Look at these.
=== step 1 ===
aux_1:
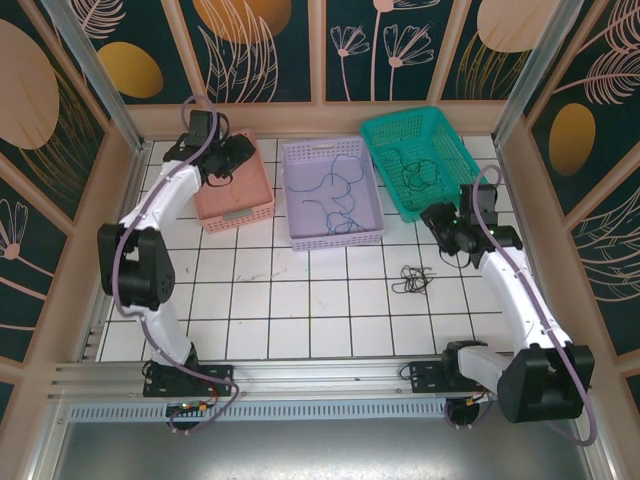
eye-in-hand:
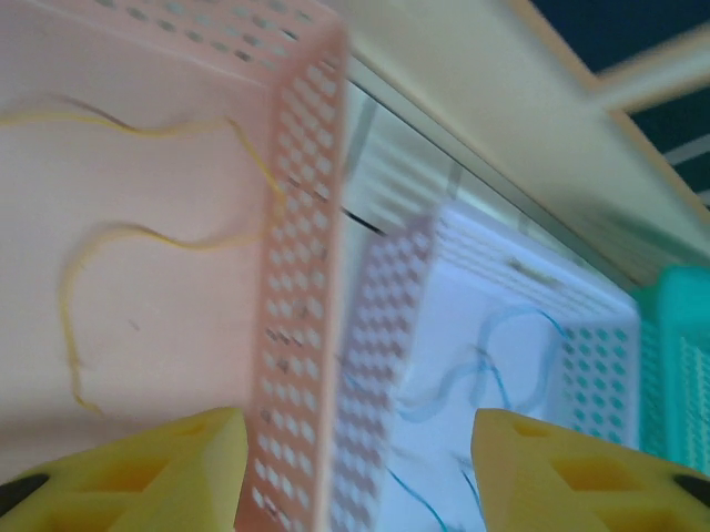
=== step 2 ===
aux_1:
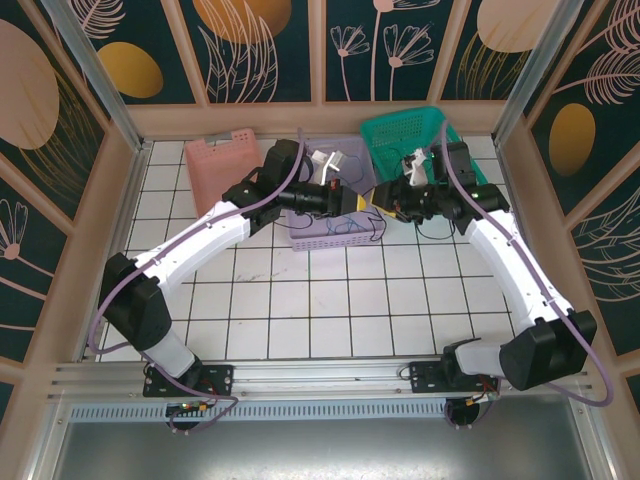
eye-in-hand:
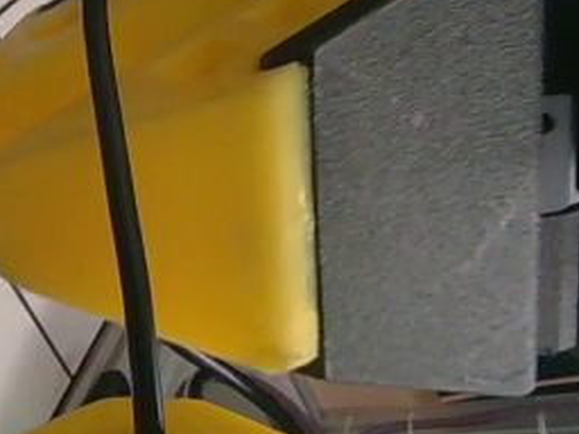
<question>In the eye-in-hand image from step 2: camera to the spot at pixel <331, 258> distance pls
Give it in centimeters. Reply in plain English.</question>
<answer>Relative to the camera, the spot at pixel <331, 258> sits at a depth of 9.9 cm.</answer>
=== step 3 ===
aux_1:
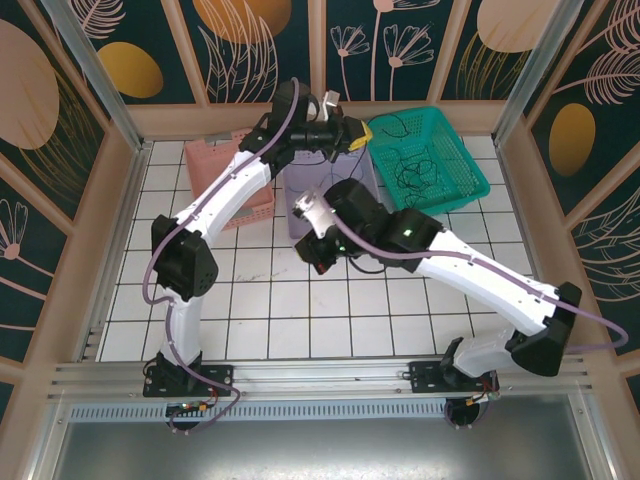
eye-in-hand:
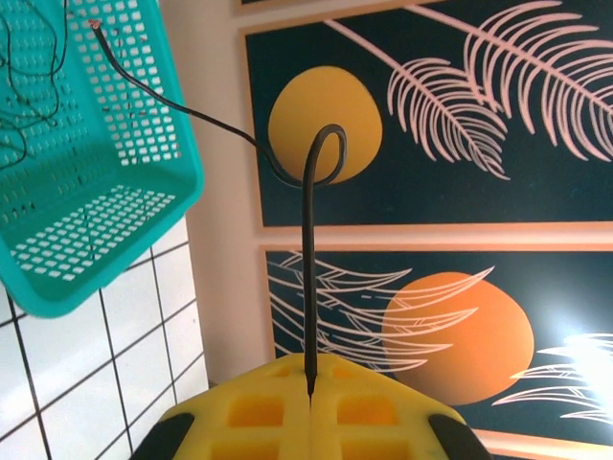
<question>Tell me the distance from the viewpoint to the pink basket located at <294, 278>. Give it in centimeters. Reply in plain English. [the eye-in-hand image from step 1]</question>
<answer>The depth of the pink basket located at <294, 278> is 24.2 cm.</answer>
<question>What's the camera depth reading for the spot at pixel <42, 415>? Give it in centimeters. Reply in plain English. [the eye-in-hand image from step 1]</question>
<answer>The estimated depth of the spot at pixel <42, 415> from the camera is 20.6 cm.</answer>
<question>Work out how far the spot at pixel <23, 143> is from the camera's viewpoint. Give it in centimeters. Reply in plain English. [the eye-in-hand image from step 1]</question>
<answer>The distance from the camera to the spot at pixel <23, 143> is 21.2 cm.</answer>
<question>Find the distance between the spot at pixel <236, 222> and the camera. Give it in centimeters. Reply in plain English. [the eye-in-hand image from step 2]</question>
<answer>The spot at pixel <236, 222> sits 9.4 cm from the camera.</answer>
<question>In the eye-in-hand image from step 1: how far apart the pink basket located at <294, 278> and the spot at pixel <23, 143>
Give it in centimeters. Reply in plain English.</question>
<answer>Between the pink basket located at <294, 278> and the spot at pixel <23, 143>, the distance is 14.8 cm.</answer>
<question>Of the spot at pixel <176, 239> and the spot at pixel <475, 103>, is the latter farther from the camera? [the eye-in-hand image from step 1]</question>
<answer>Yes</answer>
